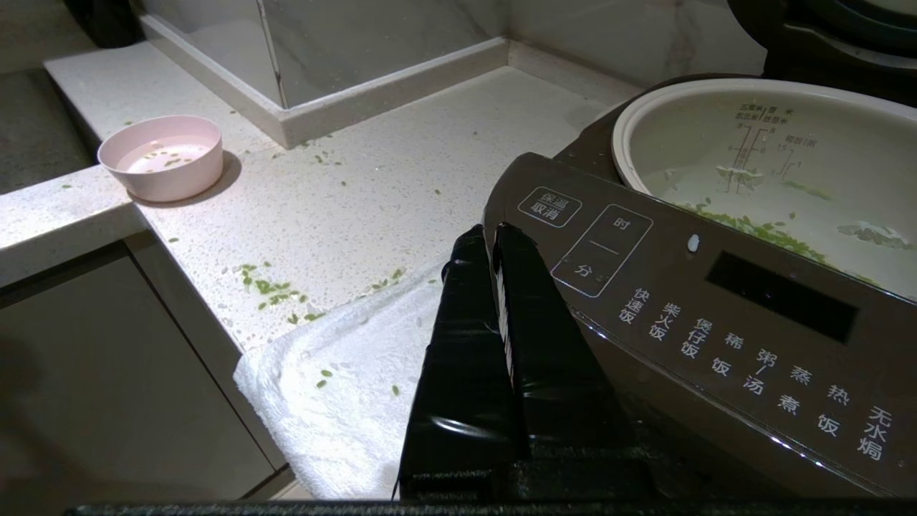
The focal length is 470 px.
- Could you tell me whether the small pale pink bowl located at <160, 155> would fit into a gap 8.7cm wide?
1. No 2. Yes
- 1. No
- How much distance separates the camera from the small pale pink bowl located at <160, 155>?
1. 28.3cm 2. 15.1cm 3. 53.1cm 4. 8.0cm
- 3. 53.1cm
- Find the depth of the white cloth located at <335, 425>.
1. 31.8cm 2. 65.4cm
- 1. 31.8cm
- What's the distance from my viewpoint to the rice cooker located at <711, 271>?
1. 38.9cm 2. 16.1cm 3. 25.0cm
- 2. 16.1cm
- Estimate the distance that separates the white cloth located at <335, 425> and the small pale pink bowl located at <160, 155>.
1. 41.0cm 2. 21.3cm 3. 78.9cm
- 1. 41.0cm
